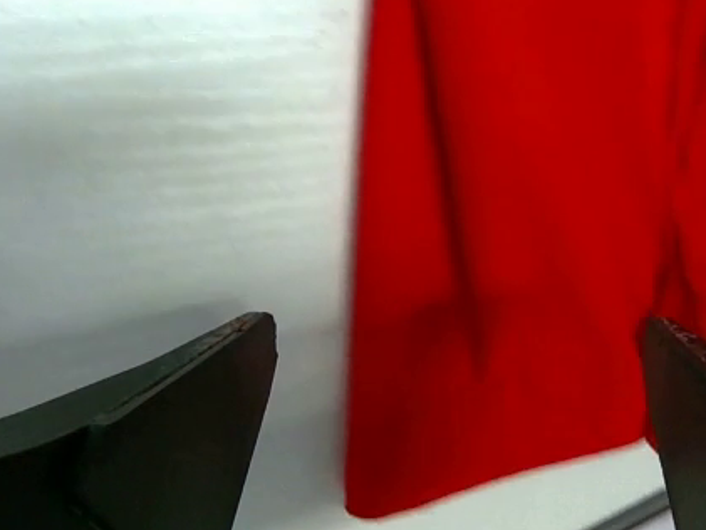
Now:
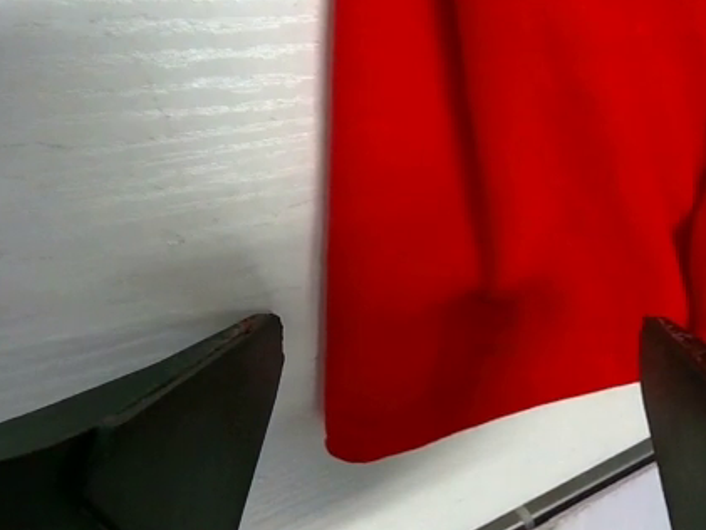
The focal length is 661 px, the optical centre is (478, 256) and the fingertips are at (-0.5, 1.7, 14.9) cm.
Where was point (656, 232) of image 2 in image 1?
[621, 322]
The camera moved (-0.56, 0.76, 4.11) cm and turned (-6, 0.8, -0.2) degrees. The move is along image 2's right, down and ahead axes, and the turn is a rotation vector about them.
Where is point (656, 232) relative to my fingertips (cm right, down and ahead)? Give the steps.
Same point in image 1: (621, 322)
Lens distortion: small
Corrected for the turn = (621, 322) rotated by (6, -0.8, 0.2) degrees = (611, 253)
Disparity in x = 611 - 656 = -45 px
Pixels from centre = 611 - 478 = 133 px
Depth = (focal length * move right - pixels from centre * move ahead) / disparity = (661 * (-0.56) - 133 * 4.11) / (-45) = (-370.16 - 546.63) / (-45) = -916.79 / (-45) = 20.4 cm
Right of the camera = (x - centre x) * depth / focal length = (656 - 478) * 20.4 / 661 = 5.5 cm
Down from the camera = (y - centre y) * depth / focal length = (232 - 256) * 20.4 / 661 = -0.7 cm
From the fingertips = (right, down, depth) - fingertips = (5.5, -0.7, 20.4) - (-0.5, 1.7, 14.9) = (6.0, -2.4, 5.5) cm
Would the fingertips close on that exact spot? no
